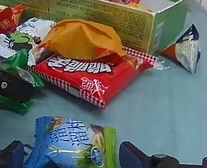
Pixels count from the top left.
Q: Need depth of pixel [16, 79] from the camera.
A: Pixel [16, 79] sits about 15.2 centimetres away.
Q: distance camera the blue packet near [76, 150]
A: 13.8 centimetres, roughly.
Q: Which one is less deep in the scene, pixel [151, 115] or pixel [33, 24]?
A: Pixel [151, 115] is nearer the lens.
